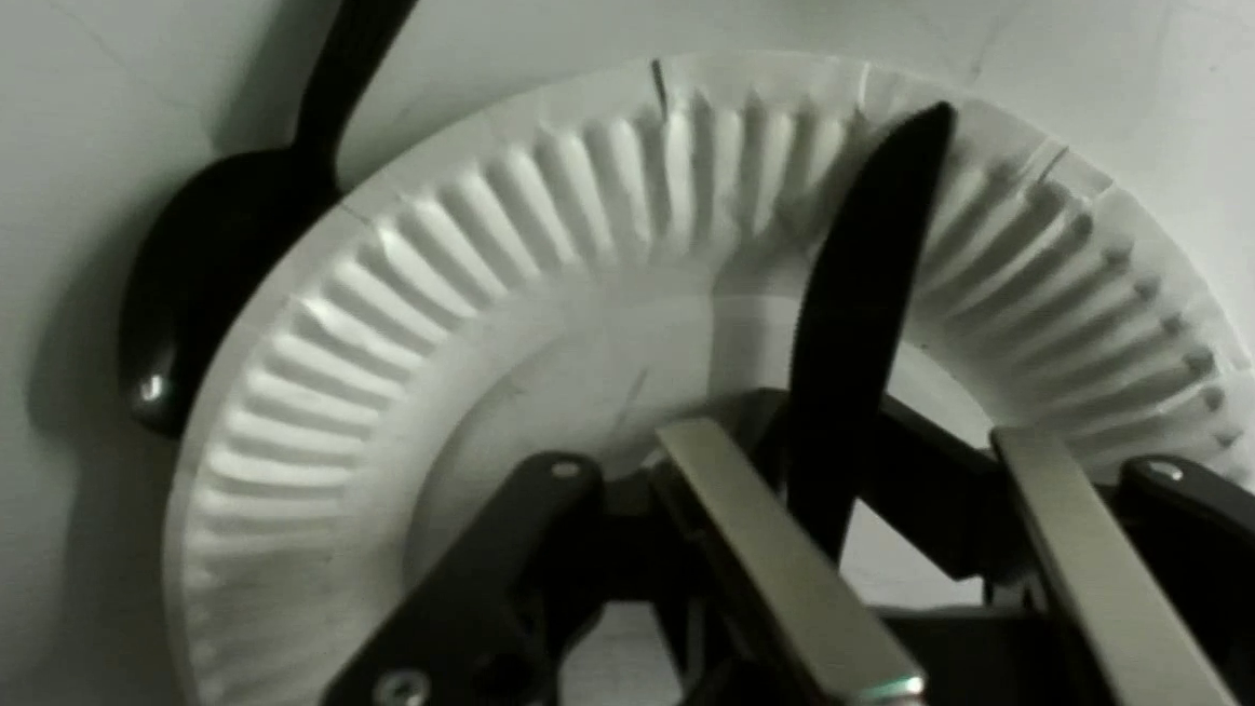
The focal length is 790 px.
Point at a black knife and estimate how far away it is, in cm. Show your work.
Location: (872, 241)
Endpoints: (801, 308), (900, 336)
Size in the image = √((900 − 801)² + (336 − 308)²) = 103 px
Actual size ≈ 1.8 cm
Depth = focal length × actual size ÷ size in the image = 790 × 1.8 ÷ 103 = 13.8 cm
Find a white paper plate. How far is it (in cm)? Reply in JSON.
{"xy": [305, 415], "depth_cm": 14.7}
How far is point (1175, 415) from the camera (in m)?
0.152
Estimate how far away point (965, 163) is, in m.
0.134
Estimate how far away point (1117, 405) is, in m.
0.155
